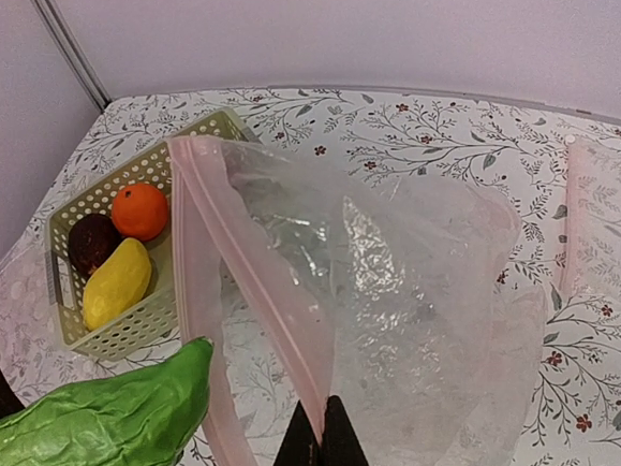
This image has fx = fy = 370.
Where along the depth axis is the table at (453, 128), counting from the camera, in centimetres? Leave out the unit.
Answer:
47.5
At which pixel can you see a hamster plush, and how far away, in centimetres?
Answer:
hamster plush not found
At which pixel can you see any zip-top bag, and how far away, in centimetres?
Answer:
(400, 278), 33.7 centimeters
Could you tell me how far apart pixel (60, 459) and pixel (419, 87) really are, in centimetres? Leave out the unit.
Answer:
61.3
